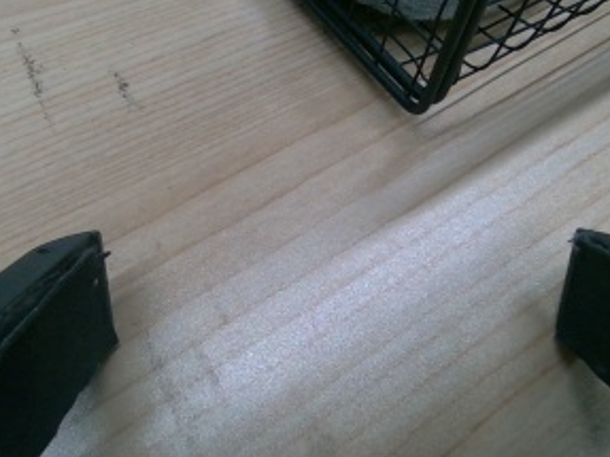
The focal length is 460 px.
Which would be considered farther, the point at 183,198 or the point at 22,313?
the point at 183,198

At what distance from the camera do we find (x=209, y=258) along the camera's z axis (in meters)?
0.104

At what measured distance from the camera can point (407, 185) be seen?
11.3 centimetres

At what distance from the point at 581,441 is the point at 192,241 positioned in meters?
0.088

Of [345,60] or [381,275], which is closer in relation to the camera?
[381,275]

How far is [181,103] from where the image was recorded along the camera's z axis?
123mm

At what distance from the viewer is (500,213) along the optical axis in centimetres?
11.1

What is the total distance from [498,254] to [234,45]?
0.298 feet

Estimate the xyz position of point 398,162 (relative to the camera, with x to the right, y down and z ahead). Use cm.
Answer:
(2.3, -1.7, 11.6)

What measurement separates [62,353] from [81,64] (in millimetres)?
92

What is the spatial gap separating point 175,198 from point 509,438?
3.43 inches

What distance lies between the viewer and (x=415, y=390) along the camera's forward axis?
0.306 ft

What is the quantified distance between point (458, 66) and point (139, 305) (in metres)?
0.085

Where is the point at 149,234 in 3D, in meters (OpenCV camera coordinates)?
(-0.036, 0.001, 0.106)

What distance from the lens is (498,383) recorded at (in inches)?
3.71

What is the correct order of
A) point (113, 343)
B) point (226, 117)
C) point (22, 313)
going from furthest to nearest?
point (226, 117) → point (113, 343) → point (22, 313)

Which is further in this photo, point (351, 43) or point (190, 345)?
point (351, 43)

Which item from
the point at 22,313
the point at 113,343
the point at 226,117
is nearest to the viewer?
the point at 22,313

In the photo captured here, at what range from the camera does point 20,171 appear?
112mm

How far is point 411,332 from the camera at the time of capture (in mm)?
98

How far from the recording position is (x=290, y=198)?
4.37 inches

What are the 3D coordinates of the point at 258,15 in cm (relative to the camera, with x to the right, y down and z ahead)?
(-1.4, -6.5, 13.8)

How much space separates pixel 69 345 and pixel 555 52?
14.4cm
